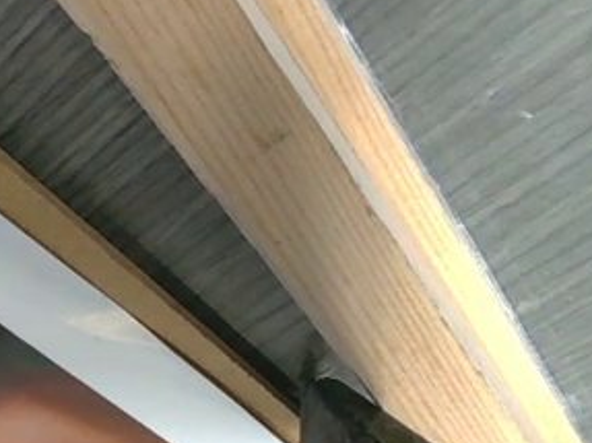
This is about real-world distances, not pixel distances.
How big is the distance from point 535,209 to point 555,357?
0.105 ft

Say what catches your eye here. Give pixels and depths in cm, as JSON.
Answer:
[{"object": "rail", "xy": [236, 89], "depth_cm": 11.5}]

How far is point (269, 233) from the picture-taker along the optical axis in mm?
130

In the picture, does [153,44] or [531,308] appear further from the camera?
[531,308]

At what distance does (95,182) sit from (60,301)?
20 millimetres

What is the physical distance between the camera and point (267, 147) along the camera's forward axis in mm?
121

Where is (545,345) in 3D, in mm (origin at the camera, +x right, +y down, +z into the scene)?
(40, 21, 154)

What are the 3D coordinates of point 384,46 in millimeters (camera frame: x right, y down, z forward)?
(11, -22, 119)

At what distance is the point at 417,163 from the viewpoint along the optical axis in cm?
13.0

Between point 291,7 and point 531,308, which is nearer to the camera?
point 291,7

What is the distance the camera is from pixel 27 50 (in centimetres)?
11.2

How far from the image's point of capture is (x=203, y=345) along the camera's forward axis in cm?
14.1

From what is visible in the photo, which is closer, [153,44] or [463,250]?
[153,44]

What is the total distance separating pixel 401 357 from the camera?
5.78 inches

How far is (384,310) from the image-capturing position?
0.141 m

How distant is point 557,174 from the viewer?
0.134 meters

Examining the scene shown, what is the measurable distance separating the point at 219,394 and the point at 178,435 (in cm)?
1.3
